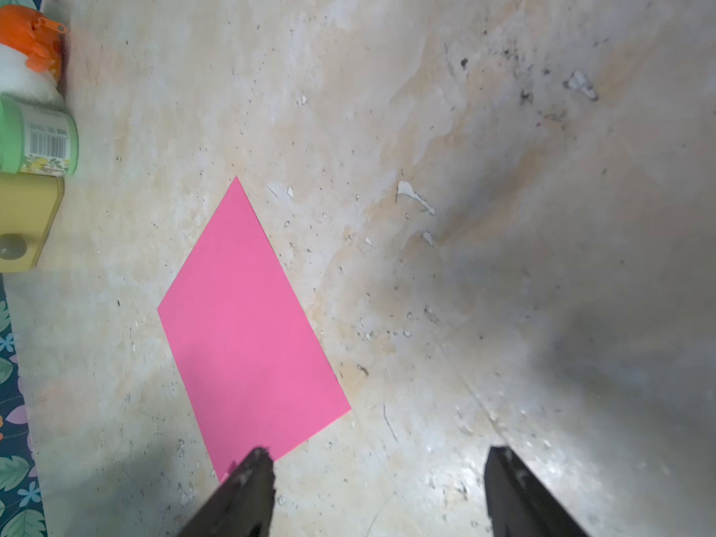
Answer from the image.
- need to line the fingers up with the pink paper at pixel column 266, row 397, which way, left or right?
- left
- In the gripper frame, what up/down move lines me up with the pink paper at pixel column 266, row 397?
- 65mm down
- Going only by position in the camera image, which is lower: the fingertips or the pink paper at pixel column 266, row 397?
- the fingertips
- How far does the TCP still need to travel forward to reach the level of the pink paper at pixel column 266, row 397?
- 87mm
